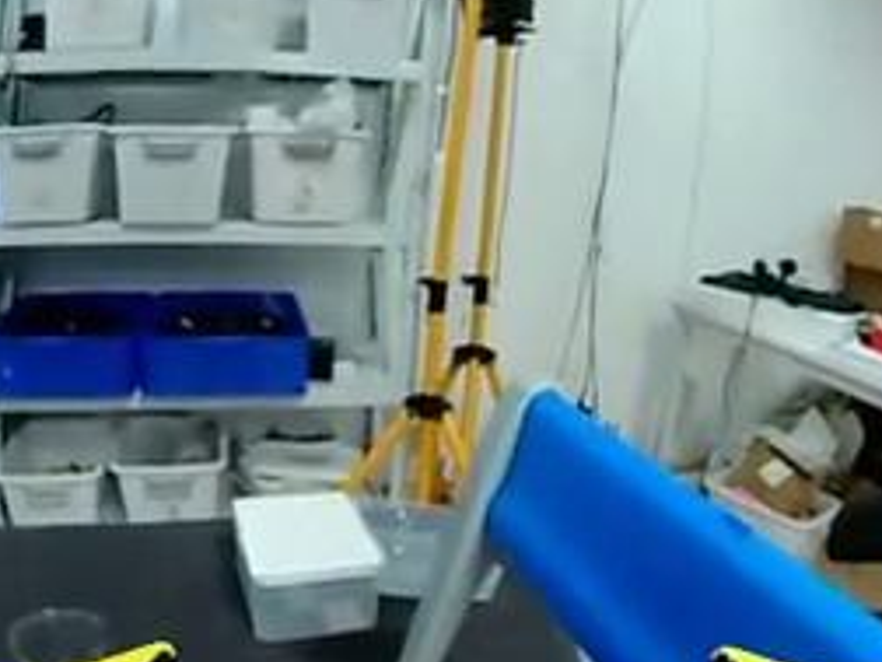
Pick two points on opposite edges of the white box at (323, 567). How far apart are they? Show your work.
True size ≈ 10.7 cm
Endpoints: (239, 567), (379, 567)
Size in pixels = 379 − 239 = 140 px
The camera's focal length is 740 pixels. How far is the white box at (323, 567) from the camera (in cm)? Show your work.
Distance = focal length × true size ÷ size in pixels = 740 × 10.7 ÷ 140 = 56.6 cm
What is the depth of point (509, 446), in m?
0.33
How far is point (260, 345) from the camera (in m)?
1.74
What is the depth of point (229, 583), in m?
0.62
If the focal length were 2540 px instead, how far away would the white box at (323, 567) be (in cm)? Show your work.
Distance = focal length × true size ÷ size in pixels = 2540 × 10.7 ÷ 140 = 194.1 cm
